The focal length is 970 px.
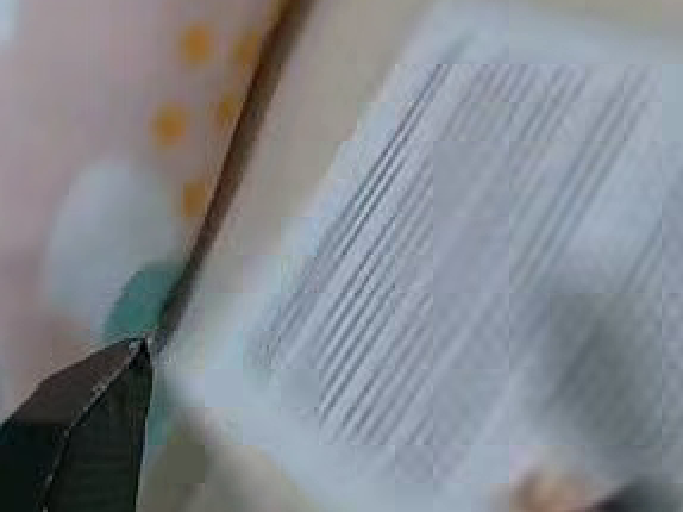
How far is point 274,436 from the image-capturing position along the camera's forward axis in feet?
1.029

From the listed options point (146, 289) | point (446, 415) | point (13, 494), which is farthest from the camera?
point (146, 289)

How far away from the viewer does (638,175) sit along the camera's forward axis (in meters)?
0.245

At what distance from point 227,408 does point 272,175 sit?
0.087 metres

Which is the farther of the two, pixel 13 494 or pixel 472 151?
pixel 472 151

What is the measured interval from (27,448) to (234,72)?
0.921ft

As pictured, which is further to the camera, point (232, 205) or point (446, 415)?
point (232, 205)

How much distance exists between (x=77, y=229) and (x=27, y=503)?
27.9 cm

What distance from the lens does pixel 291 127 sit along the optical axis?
35.7 cm

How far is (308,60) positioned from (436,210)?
0.326 feet

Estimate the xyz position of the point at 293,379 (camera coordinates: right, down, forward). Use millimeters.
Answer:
(-16, 40, 315)

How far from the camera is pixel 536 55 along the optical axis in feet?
0.929

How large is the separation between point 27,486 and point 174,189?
0.916ft

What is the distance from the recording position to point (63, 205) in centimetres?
34.1

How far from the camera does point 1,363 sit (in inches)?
14.44

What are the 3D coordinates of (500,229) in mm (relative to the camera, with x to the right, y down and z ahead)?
(45, -8, 270)

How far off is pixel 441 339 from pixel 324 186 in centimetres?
8.5

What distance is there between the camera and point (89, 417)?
8.8 cm

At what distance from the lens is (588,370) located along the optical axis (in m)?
0.234

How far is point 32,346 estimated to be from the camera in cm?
36.2

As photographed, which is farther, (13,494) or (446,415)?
(446,415)

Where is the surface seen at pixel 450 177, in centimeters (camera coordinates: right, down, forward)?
(3.3, -2.4, 29.2)

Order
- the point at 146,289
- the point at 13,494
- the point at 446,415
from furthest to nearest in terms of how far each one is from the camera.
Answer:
1. the point at 146,289
2. the point at 446,415
3. the point at 13,494
